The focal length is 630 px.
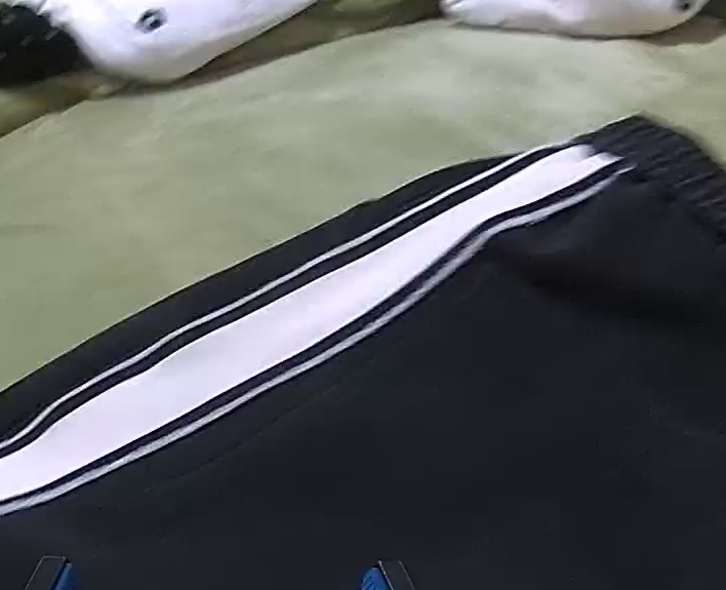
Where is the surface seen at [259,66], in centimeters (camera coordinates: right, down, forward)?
(-9.6, -24.2, 63.1)

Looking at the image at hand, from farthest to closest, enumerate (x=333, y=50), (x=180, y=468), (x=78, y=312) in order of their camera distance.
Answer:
(x=333, y=50) → (x=78, y=312) → (x=180, y=468)

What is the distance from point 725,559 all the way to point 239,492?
164 millimetres

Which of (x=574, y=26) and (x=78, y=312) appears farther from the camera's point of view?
(x=574, y=26)

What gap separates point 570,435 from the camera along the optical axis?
0.199 metres

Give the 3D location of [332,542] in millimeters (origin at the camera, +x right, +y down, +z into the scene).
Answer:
(-8, 78, 191)

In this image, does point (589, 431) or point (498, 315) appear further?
point (498, 315)

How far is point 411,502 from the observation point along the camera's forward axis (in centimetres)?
19.6

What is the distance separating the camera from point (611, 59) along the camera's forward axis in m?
0.527

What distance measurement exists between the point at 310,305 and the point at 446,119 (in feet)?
0.816

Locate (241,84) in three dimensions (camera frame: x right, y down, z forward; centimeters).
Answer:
(-11.0, -21.0, 59.5)

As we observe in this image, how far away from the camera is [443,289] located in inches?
9.87

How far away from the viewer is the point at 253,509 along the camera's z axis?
8.02 inches

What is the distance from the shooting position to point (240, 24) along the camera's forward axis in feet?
1.987

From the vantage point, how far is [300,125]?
0.485 m

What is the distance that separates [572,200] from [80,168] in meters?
0.411

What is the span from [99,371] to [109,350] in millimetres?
11

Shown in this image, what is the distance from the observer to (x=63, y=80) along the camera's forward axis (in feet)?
2.101

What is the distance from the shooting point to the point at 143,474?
22.5cm

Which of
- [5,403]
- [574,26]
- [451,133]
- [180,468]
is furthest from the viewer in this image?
[574,26]

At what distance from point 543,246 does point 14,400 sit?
0.240 metres

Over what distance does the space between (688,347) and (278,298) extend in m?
0.166

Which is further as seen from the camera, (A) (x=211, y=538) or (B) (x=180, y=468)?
(B) (x=180, y=468)
